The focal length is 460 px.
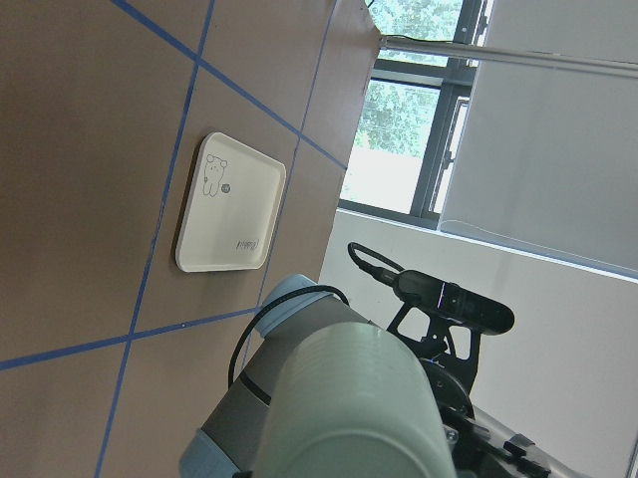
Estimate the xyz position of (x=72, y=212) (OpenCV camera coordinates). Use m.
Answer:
(-0.270, -0.031, 0.506)

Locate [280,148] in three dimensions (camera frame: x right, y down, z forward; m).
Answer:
(-0.078, -0.187, 0.939)

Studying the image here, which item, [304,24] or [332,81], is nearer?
[304,24]

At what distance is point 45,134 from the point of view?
45.3cm

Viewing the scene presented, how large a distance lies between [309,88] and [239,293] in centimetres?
45.8

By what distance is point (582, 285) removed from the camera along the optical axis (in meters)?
2.108

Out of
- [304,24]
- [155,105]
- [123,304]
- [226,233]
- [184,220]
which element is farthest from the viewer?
[304,24]

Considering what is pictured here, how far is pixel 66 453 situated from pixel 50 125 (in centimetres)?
41.4

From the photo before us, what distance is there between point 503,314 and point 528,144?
2.149 meters

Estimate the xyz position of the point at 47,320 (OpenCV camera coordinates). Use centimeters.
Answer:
(-30.1, 8.8, 51.2)

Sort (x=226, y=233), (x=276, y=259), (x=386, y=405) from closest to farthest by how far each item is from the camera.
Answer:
1. (x=386, y=405)
2. (x=226, y=233)
3. (x=276, y=259)

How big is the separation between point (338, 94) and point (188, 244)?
2.064 feet

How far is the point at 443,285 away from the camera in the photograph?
0.350 m

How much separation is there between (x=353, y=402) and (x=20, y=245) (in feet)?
1.461

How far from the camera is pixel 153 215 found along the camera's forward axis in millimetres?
631

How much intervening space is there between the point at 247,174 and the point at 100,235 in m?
0.331

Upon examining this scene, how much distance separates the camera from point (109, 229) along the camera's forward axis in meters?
0.564

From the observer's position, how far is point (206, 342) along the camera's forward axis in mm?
857

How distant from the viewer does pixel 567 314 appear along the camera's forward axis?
2.124 meters

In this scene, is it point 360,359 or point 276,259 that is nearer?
point 360,359

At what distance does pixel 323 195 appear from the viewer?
124.5 cm

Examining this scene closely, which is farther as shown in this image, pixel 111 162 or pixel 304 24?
pixel 304 24

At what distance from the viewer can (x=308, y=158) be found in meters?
1.084
